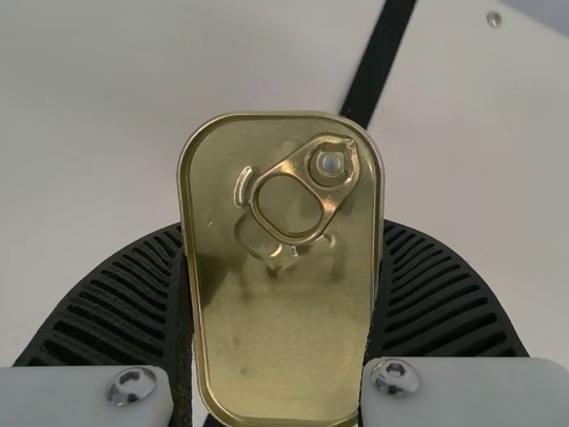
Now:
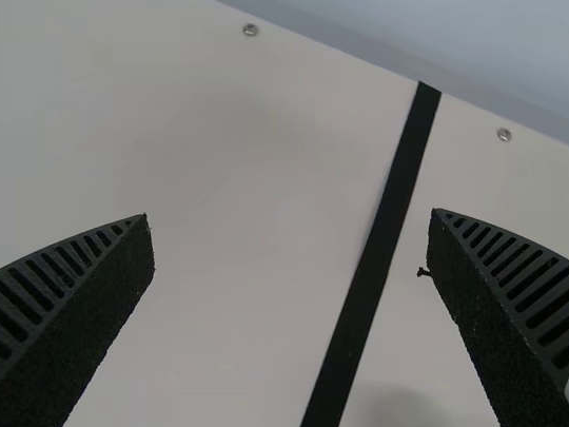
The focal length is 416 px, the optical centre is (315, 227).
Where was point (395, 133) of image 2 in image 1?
[375, 9]
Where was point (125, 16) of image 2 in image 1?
out of view
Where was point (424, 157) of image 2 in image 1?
[403, 37]
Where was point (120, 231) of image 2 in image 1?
on the gripper
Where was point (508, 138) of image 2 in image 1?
[498, 24]
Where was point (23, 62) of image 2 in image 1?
out of view
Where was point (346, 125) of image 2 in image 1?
out of view
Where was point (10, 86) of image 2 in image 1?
out of view
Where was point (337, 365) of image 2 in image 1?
hidden
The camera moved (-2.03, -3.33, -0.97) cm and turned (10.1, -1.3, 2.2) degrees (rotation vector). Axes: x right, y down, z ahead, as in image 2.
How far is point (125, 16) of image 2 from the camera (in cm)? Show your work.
Same point in image 1: out of view, so can't triangulate
Depth ~ 36.4 cm
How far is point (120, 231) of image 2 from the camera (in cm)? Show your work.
Same point in image 1: it moves with the camera, so can't triangulate
Depth ~ 10.8 cm
